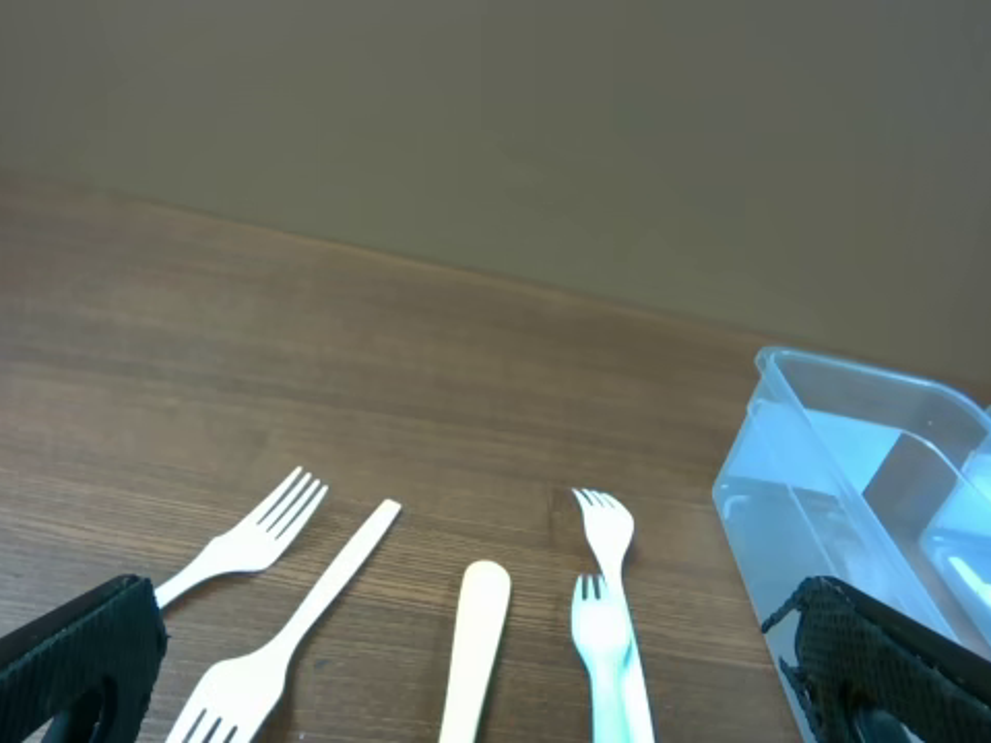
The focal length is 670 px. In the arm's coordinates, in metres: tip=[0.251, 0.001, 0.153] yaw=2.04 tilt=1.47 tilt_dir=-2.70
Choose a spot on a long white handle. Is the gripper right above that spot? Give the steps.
Long white handle: pixel (354, 554)
Where the gripper would land: below the image
Gap right in the image: about -0.022 m
Gap up in the image: about 0.157 m
Image right, in the arm's axes = (cos(yaw), sin(yaw)) = (cos(2.04), sin(2.04)) = (-0.452, 0.892)
Image up, in the arm's axes = (-sin(yaw), cos(yaw)) = (-0.892, -0.452)
Move = gap right * image right + gap up * image up = -0.022 * (-0.452, 0.892) + 0.157 * (-0.892, -0.452) = (-0.130, -0.091) m
New position = tip + move = (0.251, 0.001) + (-0.130, -0.091) = (0.121, -0.090) m
Distance to move = sqrt((-0.130)^2 + (-0.091)^2) = 0.159 m
Lined up (within 0.02 m)? 0.159 >= 0.02, so no
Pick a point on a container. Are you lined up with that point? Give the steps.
Container: pixel (845, 514)
Where the gripper would land: below the image
Gap right in the image: about 0.180 m
Gap up in the image: about 0.147 m
Image right, in the arm's axes = (cos(yaw), sin(yaw)) = (cos(2.04), sin(2.04)) = (-0.452, 0.892)
Image up, in the arm's axes = (-sin(yaw), cos(yaw)) = (-0.892, -0.452)
Move = gap right * image right + gap up * image up = 0.180 * (-0.452, 0.892) + 0.147 * (-0.892, -0.452) = (-0.212, 0.094) m
New position = tip + move = (0.251, 0.001) + (-0.212, 0.094) = (0.039, 0.095) m
Distance to move = sqrt((-0.212)^2 + 0.094^2) = 0.232 m
Lined up (within 0.02 m)? 0.232 >= 0.02, so no
